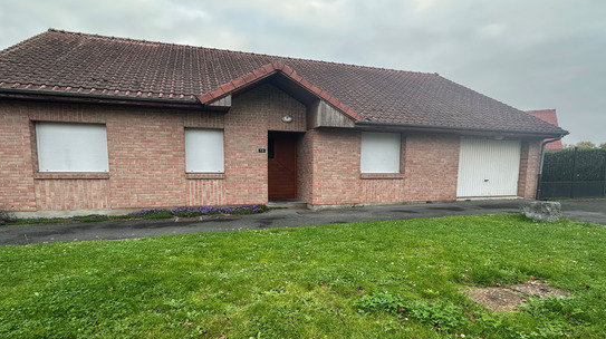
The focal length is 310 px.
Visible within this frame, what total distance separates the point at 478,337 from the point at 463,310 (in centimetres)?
46

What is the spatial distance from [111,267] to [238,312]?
7.58 ft

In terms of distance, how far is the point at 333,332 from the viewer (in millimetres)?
2552

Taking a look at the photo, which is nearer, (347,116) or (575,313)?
(575,313)

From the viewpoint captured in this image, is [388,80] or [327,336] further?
[388,80]

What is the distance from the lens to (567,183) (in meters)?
13.6

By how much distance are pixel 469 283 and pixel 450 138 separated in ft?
29.5

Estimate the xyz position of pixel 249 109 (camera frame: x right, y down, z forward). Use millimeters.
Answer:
(-1606, -1793, 9758)

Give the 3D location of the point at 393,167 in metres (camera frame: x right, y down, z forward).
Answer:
(3.27, -0.03, 11.11)

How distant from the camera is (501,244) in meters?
5.27

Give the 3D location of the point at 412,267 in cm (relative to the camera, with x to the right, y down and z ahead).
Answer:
(150, 134, 412)

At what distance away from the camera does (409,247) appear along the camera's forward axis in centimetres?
515

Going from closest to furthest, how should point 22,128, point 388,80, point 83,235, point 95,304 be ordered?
1. point 95,304
2. point 83,235
3. point 22,128
4. point 388,80

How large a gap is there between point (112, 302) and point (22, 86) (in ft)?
23.5

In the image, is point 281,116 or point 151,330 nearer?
point 151,330

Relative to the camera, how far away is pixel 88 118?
8.35m

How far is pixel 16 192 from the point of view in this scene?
26.2 feet

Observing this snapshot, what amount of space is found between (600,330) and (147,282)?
4506 millimetres

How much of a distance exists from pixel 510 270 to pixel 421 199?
7.49 metres

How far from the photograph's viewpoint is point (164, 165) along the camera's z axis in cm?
898

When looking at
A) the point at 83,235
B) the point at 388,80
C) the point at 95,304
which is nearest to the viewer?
the point at 95,304

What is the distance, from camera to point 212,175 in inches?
370

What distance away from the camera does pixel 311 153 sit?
10.0 meters
